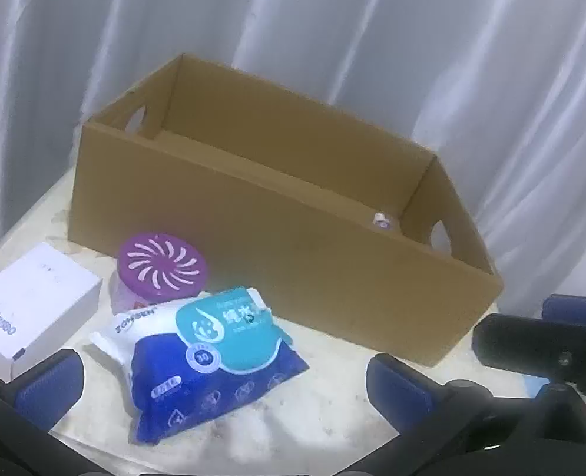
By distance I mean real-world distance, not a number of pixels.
Pixel (264, 255) lies at a distance from pixel (139, 35) of about 49.6 centimeters.
The distance between the lens and pixel (139, 35) is 64.9 centimeters.
Pixel (357, 181) appears at a camera distance of 63.9 centimeters.
Of the two, pixel (252, 52) and pixel (195, 360), the farther is pixel (252, 52).
Measured from the camera, pixel (209, 444) is 25.4 centimeters away.
From where the picture was taken, pixel (542, 242) is about 87.2 centimeters away.
The camera sees pixel (264, 255) at a depth of 37.6 centimeters.
The 3D distance between pixel (195, 360) and pixel (252, 52) comes to 53.1 centimeters.
